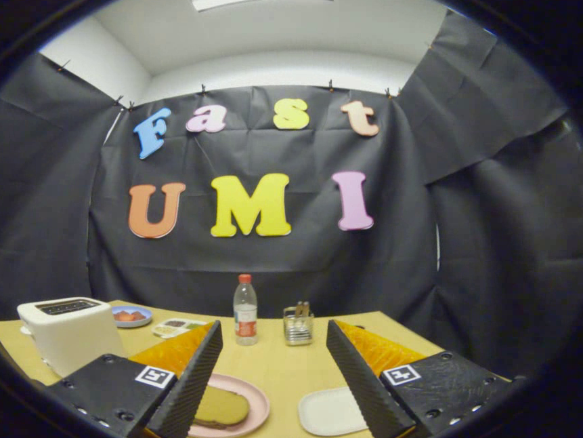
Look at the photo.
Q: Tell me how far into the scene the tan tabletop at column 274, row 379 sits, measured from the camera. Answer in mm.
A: 316
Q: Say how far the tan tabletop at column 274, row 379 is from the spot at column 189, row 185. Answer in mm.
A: 977
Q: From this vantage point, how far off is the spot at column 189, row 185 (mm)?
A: 971
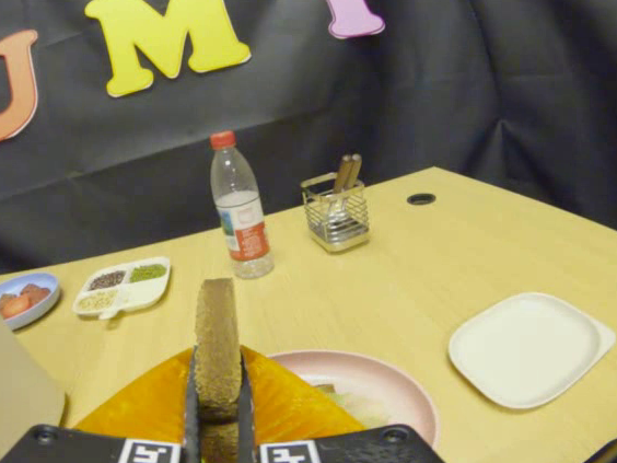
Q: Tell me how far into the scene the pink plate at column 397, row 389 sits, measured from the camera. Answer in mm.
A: 236
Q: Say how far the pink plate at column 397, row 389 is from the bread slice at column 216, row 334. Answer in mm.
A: 181
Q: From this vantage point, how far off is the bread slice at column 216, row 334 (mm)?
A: 123
